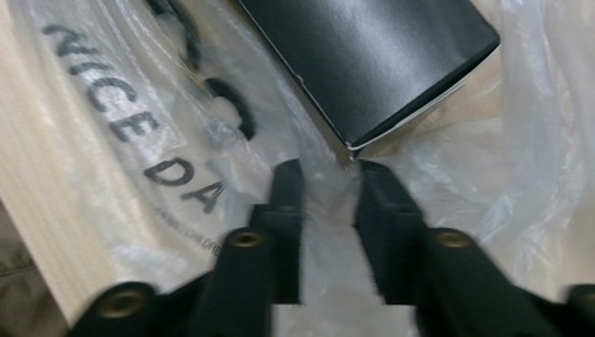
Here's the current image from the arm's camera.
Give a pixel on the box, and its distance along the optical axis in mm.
(x=367, y=45), 90 mm
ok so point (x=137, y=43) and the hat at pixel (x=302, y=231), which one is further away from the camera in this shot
hat not found
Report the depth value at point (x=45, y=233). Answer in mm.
139
